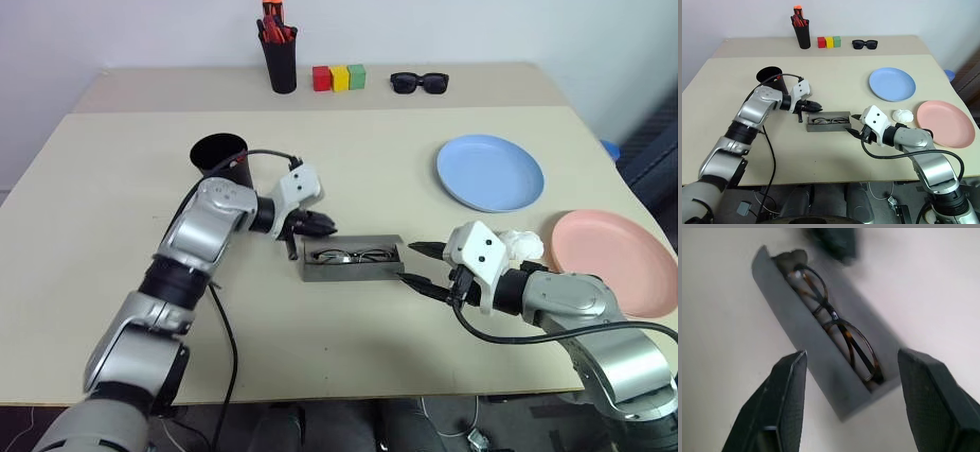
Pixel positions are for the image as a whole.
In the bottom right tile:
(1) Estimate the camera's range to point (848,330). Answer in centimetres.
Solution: I'd estimate 19.7 cm.
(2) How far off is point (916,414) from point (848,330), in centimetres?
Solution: roughly 12.3 cm
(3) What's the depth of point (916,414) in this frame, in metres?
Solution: Its depth is about 0.080 m.
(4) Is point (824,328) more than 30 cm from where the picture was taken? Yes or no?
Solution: No.
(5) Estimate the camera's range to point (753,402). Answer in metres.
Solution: Somewhere near 0.066 m.
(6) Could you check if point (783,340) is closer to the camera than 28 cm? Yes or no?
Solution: Yes.
